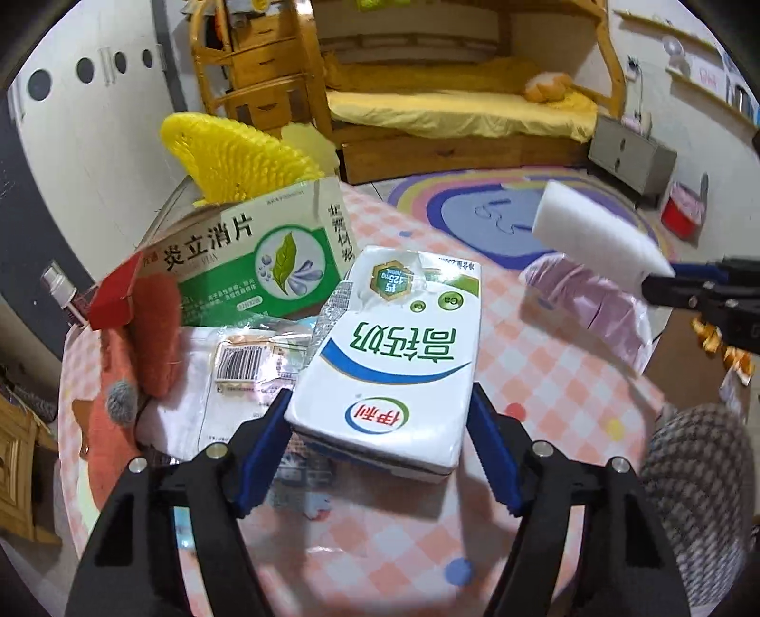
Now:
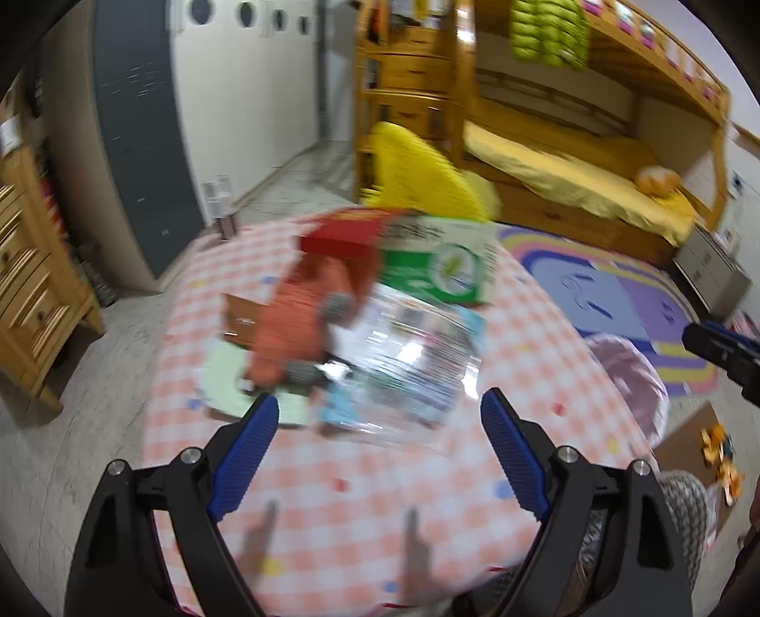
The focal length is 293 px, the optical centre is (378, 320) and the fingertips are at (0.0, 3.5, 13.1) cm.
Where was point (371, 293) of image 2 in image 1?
[189, 346]
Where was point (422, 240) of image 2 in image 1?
[236, 242]
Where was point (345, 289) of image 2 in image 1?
[124, 371]
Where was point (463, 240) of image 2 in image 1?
[289, 216]
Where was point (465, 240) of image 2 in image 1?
[292, 214]
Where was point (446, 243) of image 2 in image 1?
[267, 231]
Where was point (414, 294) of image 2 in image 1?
[245, 321]
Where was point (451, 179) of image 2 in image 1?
[255, 146]
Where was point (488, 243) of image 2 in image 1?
[333, 205]
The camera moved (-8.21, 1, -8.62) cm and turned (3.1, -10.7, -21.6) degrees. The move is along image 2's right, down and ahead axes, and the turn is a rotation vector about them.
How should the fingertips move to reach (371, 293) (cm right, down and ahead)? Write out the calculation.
In image 1: (189, 346)
Lens distortion: too large to triangulate
Estimated depth ≈ 25.7 cm
Right of the camera = (x - centre x) * depth / focal length = (371 - 378) * 25.7 / 293 = -0.6 cm
Down from the camera = (y - centre y) * depth / focal length = (293 - 320) * 25.7 / 293 = -2.4 cm
From the fingertips = (right, down, depth) - fingertips = (-0.6, -2.4, 25.7) - (0.0, 3.5, 13.1) = (-0.6, -5.9, 12.6) cm
Would closing now pinch that exact spot? no
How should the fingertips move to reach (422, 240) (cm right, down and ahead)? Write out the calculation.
In image 1: (236, 242)
Lens distortion: too large to triangulate
Estimated depth ≈ 26.8 cm
Right of the camera ≈ 4.2 cm
Down from the camera ≈ -7.6 cm
From the fingertips = (right, down, depth) - fingertips = (4.2, -7.6, 26.8) - (0.0, 3.5, 13.1) = (4.2, -11.1, 13.7) cm
Would closing now pinch that exact spot? no
